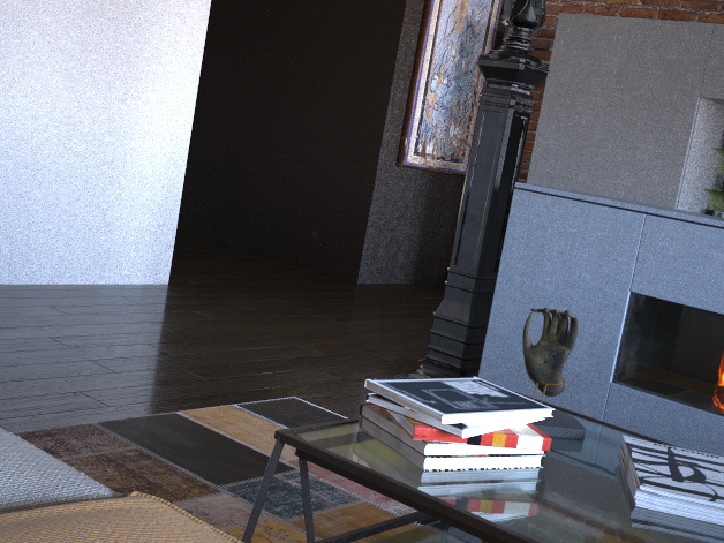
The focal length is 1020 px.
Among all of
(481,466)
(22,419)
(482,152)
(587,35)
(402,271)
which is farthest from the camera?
(402,271)

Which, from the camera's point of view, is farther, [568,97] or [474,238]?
[568,97]

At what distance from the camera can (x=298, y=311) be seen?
5056 mm

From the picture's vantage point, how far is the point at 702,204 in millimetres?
5764

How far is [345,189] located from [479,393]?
4.74m

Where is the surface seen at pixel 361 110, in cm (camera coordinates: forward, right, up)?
(636, 0, 100)

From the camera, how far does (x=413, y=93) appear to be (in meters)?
6.32

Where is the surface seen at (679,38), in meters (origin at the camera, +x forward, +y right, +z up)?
(5.48, 1.71, 1.25)

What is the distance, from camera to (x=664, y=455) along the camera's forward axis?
181 centimetres

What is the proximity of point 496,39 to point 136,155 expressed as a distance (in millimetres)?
3047

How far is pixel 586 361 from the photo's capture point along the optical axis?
3.30 meters

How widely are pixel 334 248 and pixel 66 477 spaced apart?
5.05m

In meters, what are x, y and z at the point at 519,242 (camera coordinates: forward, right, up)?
(3.46, 0.53, 0.10)

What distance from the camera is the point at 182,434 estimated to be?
2842 millimetres

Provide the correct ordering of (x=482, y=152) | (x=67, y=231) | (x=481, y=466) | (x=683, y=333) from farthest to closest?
1. (x=67, y=231)
2. (x=482, y=152)
3. (x=683, y=333)
4. (x=481, y=466)

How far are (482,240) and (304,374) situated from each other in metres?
0.82

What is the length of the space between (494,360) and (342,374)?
0.67 meters

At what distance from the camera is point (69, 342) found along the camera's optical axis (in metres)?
3.67

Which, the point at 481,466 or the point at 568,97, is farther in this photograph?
the point at 568,97

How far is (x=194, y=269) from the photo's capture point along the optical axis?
582cm

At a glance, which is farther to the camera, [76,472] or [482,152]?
[482,152]

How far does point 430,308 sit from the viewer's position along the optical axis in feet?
19.3

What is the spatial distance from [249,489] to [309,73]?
14.8ft
